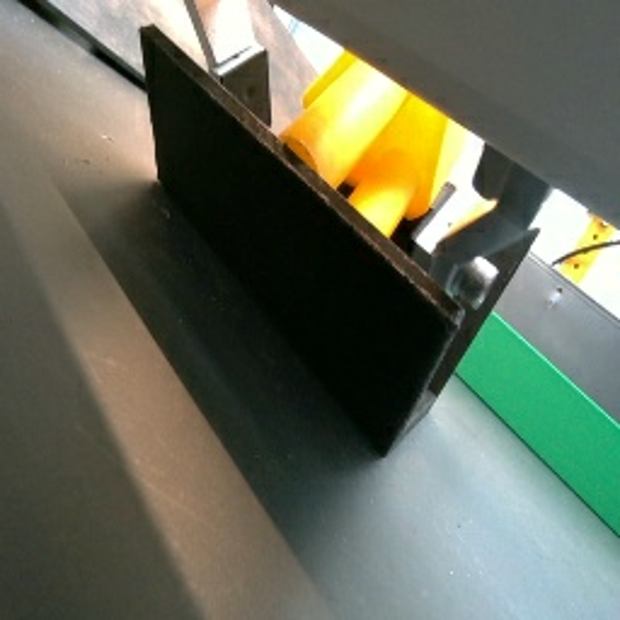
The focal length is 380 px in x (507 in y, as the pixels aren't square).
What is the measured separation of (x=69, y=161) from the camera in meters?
0.113

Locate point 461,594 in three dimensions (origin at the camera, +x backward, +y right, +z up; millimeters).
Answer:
(-83, 35, -48)

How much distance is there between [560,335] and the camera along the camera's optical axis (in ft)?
1.681

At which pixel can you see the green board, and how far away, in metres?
[546, 417], 0.295 metres

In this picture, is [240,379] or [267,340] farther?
[267,340]

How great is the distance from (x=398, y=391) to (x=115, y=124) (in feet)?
0.538

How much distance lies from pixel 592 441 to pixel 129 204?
33.4cm

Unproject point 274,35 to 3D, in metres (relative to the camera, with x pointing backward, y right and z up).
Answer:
(-0.528, -0.040, 0.290)

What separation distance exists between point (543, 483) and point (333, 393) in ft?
0.646

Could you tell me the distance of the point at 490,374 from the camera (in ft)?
1.019

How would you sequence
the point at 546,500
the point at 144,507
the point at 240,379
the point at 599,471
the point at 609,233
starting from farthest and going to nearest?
1. the point at 609,233
2. the point at 599,471
3. the point at 546,500
4. the point at 240,379
5. the point at 144,507

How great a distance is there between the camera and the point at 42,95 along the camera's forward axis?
140mm

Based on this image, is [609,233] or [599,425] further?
[609,233]

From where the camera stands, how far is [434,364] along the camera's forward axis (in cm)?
8.6

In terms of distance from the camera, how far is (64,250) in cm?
7.9

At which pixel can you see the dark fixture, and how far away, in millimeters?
(289, 282), 111 millimeters

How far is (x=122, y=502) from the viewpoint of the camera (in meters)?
0.047

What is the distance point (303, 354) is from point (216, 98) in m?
0.062

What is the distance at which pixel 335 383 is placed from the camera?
4.43 inches
